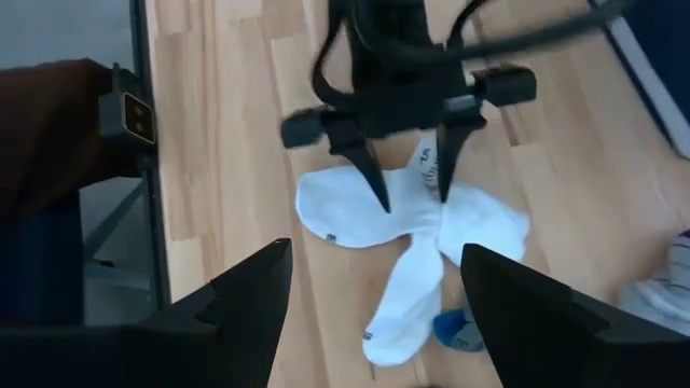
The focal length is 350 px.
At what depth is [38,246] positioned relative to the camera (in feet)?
2.018

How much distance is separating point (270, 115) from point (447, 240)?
225 mm

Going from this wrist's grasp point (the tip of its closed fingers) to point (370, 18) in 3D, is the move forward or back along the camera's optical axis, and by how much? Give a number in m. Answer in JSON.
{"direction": "forward", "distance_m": 0.106}

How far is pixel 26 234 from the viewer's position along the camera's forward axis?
61.5cm

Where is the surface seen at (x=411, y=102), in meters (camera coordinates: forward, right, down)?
(0.212, 0.039, -0.057)

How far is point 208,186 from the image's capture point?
36.6 cm

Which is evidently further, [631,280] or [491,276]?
[631,280]

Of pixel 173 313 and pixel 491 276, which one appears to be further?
pixel 491 276

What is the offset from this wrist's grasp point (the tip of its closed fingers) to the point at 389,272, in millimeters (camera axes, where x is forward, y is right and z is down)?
(227, 30, 54)

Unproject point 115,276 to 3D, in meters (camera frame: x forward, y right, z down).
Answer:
(0.971, -0.649, 0.223)

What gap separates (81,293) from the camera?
64.3 cm

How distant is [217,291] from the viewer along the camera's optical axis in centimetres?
7.0

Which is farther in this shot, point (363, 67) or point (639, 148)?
point (639, 148)

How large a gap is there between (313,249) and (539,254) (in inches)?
8.53

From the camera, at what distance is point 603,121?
35.0cm

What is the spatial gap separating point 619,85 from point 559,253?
0.189m

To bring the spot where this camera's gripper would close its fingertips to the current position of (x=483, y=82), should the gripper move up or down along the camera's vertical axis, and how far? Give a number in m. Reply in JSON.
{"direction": "up", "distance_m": 0.096}

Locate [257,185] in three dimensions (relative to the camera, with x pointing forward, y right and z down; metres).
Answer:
(0.363, -0.093, -0.011)

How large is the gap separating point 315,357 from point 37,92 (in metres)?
0.677

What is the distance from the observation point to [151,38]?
0.408 metres

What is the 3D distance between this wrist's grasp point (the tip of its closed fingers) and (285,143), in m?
0.176

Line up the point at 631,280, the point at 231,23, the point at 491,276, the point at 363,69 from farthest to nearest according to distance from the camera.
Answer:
1. the point at 231,23
2. the point at 631,280
3. the point at 363,69
4. the point at 491,276

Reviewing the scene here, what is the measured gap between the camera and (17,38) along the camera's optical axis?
132.1cm

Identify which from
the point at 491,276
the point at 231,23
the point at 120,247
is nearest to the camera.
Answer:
the point at 491,276

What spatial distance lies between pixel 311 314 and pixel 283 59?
27.4cm

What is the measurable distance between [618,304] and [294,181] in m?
0.319

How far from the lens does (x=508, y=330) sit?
0.082 meters
